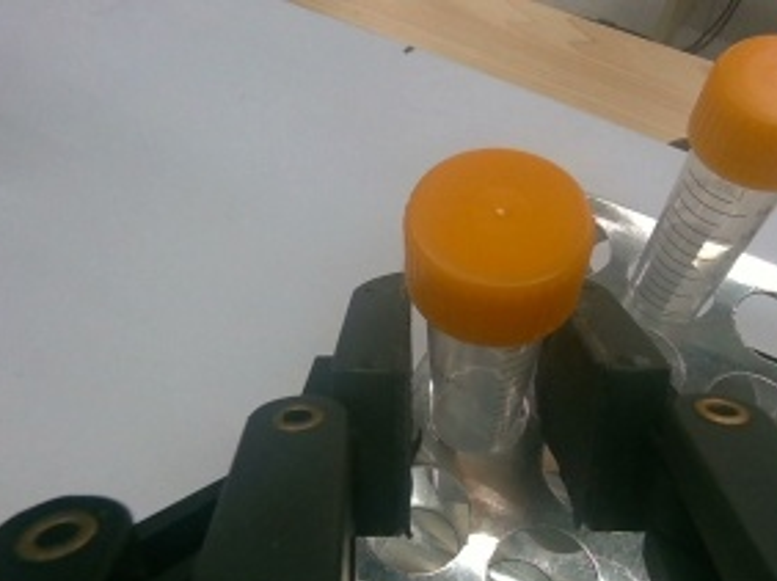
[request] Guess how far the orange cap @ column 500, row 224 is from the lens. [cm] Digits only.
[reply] 5.4
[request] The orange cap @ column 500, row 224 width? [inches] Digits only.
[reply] 0.7
